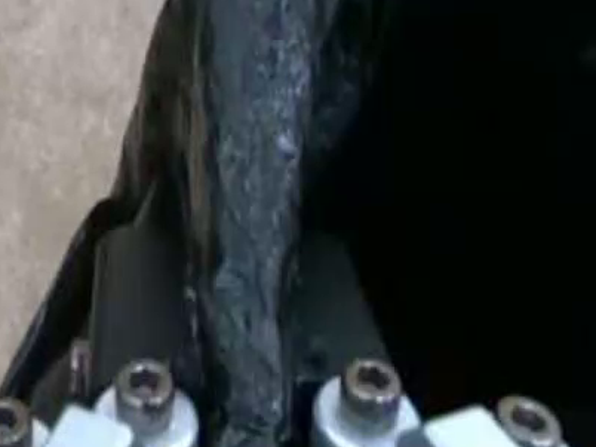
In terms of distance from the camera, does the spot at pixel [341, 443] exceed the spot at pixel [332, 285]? No.
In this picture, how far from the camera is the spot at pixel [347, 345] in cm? About 10.3 cm.
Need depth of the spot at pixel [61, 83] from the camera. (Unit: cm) About 66.4 cm.
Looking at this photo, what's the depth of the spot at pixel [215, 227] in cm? About 9.6 cm.
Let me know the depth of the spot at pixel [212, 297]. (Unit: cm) About 9.2 cm.
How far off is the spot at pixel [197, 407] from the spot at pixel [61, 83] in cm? About 62.1 cm.
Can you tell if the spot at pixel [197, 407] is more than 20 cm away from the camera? No.
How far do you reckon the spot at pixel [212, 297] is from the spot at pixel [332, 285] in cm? About 2.7 cm.
